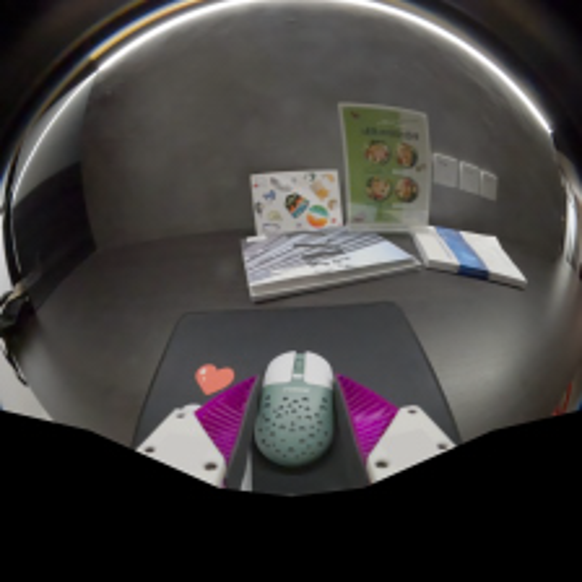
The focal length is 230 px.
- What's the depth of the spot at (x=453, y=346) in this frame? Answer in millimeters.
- It's 217mm away.
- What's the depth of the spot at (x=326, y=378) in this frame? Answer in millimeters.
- It's 175mm away.
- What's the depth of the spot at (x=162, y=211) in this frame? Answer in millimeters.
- It's 566mm away.
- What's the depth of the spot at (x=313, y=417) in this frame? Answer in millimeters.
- It's 140mm away.
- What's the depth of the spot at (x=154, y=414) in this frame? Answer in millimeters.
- It's 162mm away.
